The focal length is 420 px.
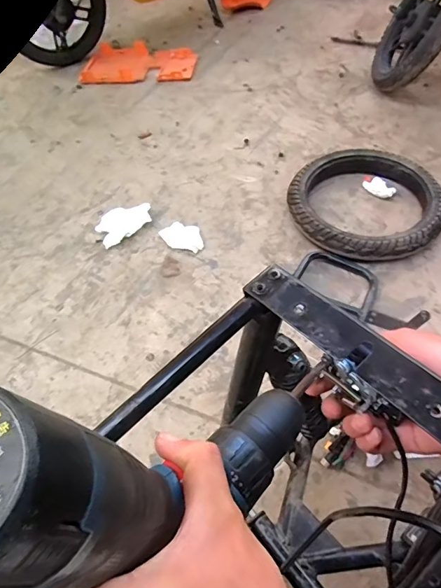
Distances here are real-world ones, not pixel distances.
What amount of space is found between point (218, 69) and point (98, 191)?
2.330 ft

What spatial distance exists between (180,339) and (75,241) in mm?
405

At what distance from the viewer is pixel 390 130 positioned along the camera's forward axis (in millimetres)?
1198

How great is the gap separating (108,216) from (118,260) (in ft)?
0.438

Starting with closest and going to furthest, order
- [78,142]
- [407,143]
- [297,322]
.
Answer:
[297,322], [407,143], [78,142]

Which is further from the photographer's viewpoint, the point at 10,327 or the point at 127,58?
the point at 127,58

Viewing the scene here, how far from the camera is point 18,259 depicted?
3.356ft

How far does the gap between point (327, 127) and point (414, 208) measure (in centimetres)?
39.4

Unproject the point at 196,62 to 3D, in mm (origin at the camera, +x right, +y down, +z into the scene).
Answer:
(-89, -853, 1525)

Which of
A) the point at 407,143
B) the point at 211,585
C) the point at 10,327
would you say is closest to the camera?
the point at 211,585

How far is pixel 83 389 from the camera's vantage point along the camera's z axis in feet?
2.660

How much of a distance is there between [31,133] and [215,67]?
68.4 centimetres

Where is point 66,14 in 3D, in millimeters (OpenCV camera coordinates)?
(-522, -950, 1409)

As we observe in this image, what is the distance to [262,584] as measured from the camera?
17.2cm

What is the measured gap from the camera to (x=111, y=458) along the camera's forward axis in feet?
0.490

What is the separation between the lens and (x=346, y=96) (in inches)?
52.37

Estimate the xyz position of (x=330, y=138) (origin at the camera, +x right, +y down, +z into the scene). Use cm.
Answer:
(32.0, -45.2, 119.9)

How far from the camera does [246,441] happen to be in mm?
253

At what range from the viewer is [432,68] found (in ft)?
4.595

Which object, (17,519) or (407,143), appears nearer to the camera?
(17,519)

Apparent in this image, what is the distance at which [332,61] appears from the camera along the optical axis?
1455 millimetres

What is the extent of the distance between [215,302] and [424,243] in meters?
0.474

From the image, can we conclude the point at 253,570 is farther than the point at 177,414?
No
